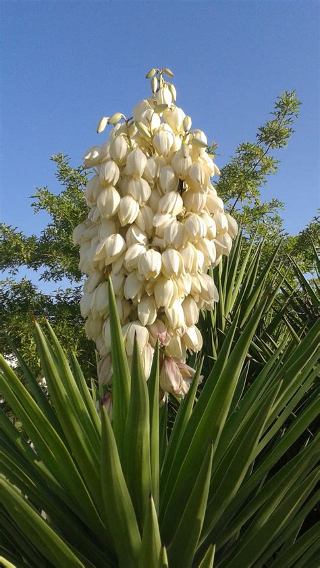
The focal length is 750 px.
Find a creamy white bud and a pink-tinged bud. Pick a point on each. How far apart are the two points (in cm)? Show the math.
Creamy white bud: pixel (100, 301), depth ≈ 115.9 cm
Pink-tinged bud: pixel (104, 370), depth ≈ 114.5 cm
Offset across the image ≈ 10.6 cm
Depth offset = 115.9 − 114.5 = 1.4 cm
Total distance = √(offset across the image² + depth offset²) = √(10.6² + 1.4²) = 10.7 cm
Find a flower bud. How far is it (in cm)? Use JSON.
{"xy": [170, 376], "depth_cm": 114.9}
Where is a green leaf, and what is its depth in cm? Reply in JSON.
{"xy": [138, 440], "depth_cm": 97.3}
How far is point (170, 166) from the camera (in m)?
1.22
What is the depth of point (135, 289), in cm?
116.1
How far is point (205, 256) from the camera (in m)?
1.22
